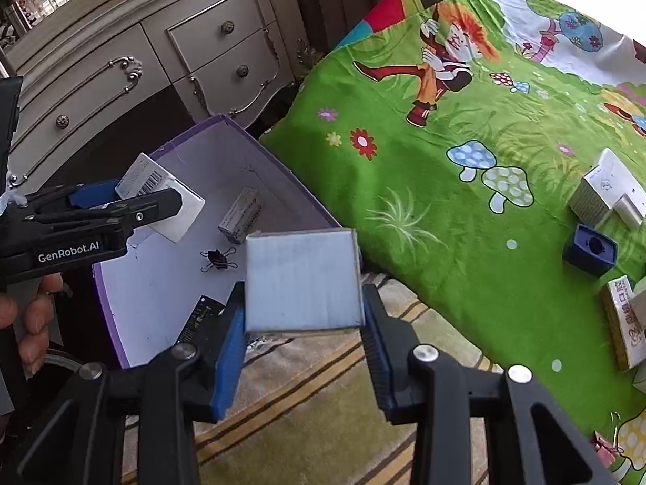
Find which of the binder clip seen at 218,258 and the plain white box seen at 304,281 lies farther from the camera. binder clip
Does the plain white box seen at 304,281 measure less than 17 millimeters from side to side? no
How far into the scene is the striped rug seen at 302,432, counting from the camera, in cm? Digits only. 12.8
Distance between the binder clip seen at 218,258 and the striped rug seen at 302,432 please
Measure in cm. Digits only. 31.1
